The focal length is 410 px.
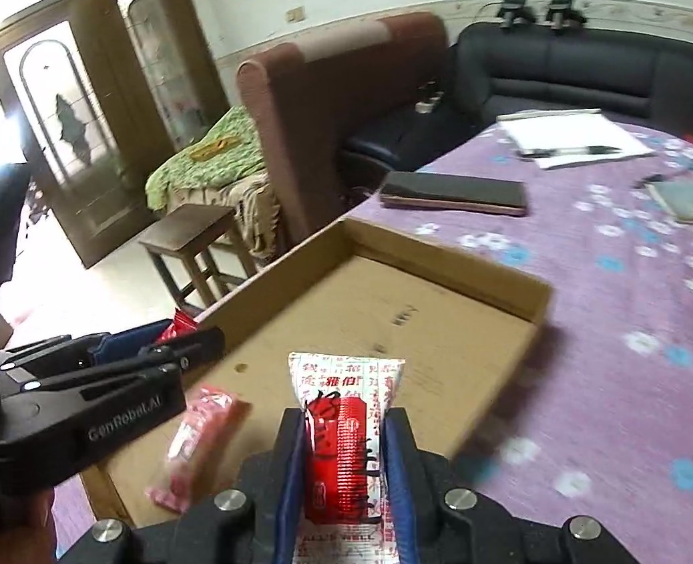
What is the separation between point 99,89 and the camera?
2.364 meters

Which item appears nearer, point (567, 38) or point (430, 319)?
point (430, 319)

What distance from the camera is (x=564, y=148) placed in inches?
18.88

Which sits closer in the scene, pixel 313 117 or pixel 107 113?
pixel 313 117

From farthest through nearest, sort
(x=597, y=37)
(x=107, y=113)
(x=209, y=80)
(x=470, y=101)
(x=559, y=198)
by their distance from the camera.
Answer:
(x=209, y=80), (x=107, y=113), (x=470, y=101), (x=597, y=37), (x=559, y=198)

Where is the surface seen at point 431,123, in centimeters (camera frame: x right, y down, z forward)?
(30.8, -58.2, 140.0)

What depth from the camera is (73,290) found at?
2416mm

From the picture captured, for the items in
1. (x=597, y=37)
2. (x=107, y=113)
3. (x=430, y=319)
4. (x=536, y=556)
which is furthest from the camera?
(x=107, y=113)

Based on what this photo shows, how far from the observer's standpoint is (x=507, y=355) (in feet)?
0.845

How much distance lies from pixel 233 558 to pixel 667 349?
0.968 ft

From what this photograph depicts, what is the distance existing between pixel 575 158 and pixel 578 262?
0.231 metres

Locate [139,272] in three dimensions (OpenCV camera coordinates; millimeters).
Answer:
(-1272, -77, 2307)

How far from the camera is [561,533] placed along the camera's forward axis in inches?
2.40

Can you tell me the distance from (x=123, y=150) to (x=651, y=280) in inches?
127.30

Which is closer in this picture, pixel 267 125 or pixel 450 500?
pixel 450 500

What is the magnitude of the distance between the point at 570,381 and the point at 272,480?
0.725 ft

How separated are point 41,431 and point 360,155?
1.372 metres

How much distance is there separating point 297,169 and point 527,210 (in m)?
1.092

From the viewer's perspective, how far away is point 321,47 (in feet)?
4.070

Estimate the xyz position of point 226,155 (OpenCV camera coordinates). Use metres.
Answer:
(-0.667, -0.717, 2.162)

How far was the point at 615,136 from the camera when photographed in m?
0.487

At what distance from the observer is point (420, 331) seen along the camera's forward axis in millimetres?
294

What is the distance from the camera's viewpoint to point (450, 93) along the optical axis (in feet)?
4.971
